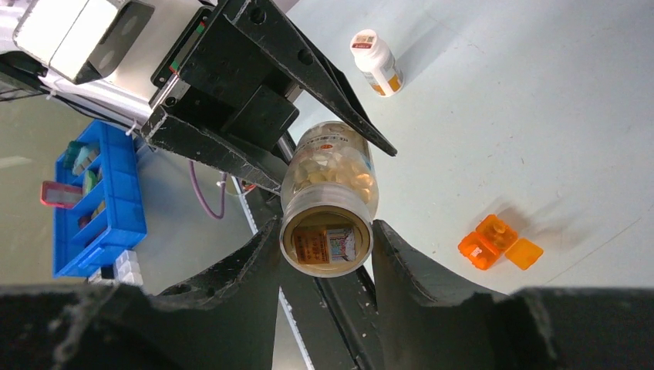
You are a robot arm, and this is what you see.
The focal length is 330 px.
**Question:** Which has the lower depth value, the point at (44, 192) or the point at (576, 82)?
**Answer:** the point at (576, 82)

**Question:** Which has the lower depth value, the point at (448, 204) or the point at (194, 235)?
**Answer:** the point at (448, 204)

**Question:** Which has the lower depth value, the point at (333, 256) or the point at (416, 156)?
**Answer:** the point at (333, 256)

**Question:** Is the point at (615, 223) less than 70 cm out from the lens?
**Answer:** yep

**Question:** Roughly how far is the point at (333, 256) from the point at (416, 156) in the actual scene?
**Answer:** 36.4 cm

**Question:** Judging from the image, how far is the point at (576, 82) from the point at (615, 223)?
**Answer:** 17.4 cm

